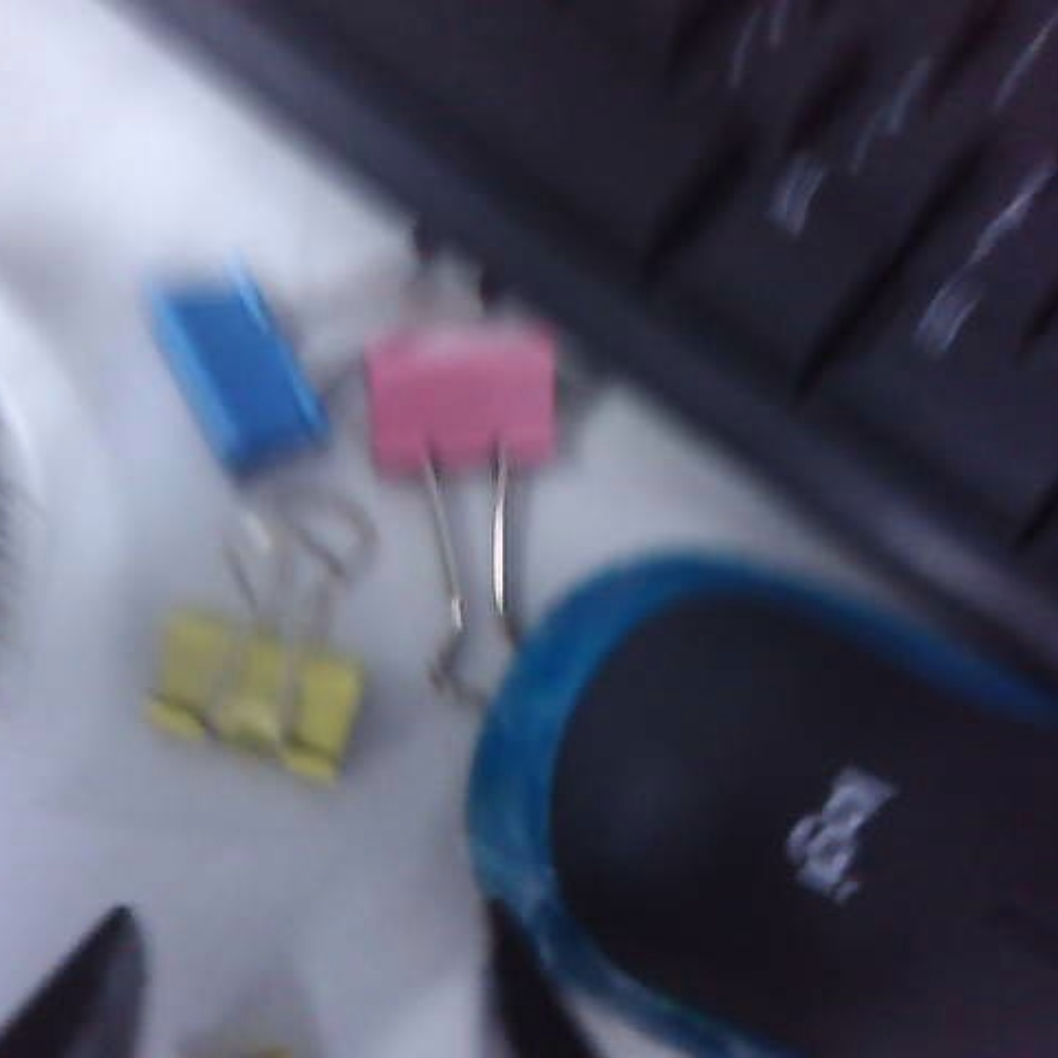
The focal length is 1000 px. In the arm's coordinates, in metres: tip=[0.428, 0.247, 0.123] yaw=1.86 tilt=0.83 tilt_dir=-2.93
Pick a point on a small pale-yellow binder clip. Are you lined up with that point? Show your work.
Small pale-yellow binder clip: at (261, 686)
Going straight down, the gripper lands at: (320, 886)
Gap right in the picture ≈ -0.008 m
Gap up in the picture ≈ 0.024 m
Picture right, in the arm's axes = (cos(yaw), sin(yaw)) = (cos(1.86), sin(1.86)) = (-0.285, 0.958)
Picture up, in the arm's axes = (-sin(yaw), cos(yaw)) = (-0.958, -0.285)
Move = gap right × picture right + gap up × picture up = -0.008 × (-0.285, 0.958) + 0.024 × (-0.958, -0.285) = (-0.021, -0.015) m
Target = tip + move = (0.428, 0.247) + (-0.021, -0.015) = (0.407, 0.232) m
Length of the move = √((-0.021)² + (-0.015)²) = 0.026 m
Lined up (within 0.02 m)? 0.026 ≥ 0.02, so no
